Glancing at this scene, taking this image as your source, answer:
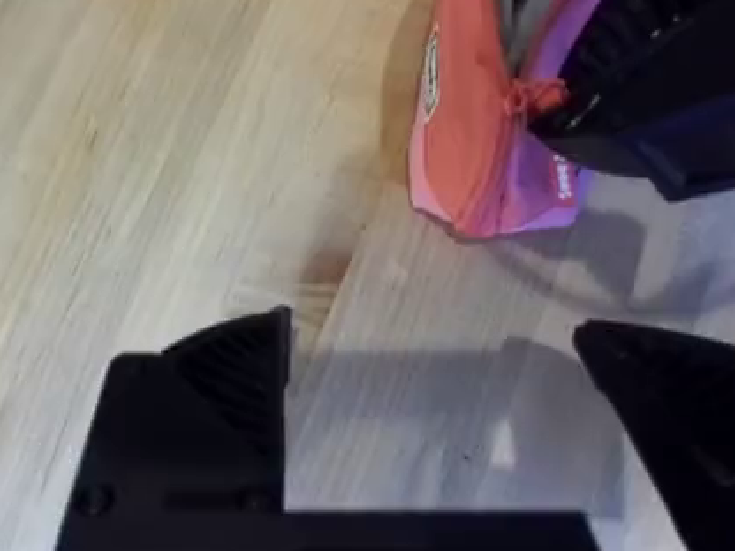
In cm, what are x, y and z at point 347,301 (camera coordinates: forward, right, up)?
(30.7, -1.0, -1.2)

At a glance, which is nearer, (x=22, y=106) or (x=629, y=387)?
(x=629, y=387)

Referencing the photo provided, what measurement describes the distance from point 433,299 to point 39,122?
0.221 metres

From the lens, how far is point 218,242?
310mm

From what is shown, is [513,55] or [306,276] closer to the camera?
[513,55]

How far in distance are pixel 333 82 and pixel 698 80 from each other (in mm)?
196

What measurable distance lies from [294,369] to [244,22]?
183 mm

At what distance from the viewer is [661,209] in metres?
0.323

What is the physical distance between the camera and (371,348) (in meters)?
0.302

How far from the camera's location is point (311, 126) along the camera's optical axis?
0.325 meters

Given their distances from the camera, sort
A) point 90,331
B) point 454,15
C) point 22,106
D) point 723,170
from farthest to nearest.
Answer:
point 22,106, point 90,331, point 454,15, point 723,170

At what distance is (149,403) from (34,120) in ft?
0.808

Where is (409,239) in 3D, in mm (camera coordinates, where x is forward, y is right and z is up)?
(314, 19, 17)

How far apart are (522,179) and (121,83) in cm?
20.7

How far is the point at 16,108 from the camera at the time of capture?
0.320 metres

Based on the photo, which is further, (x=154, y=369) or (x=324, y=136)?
(x=324, y=136)

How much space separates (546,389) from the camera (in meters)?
0.302

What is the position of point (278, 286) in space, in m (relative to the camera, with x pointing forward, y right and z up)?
(0.306, -0.043, -0.006)

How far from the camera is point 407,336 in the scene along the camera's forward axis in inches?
11.98

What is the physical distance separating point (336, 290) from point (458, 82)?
10.7cm

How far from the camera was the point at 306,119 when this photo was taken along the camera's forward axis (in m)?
0.325

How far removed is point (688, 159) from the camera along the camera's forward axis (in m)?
0.183

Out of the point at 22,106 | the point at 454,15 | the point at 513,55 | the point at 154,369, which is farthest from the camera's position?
the point at 22,106
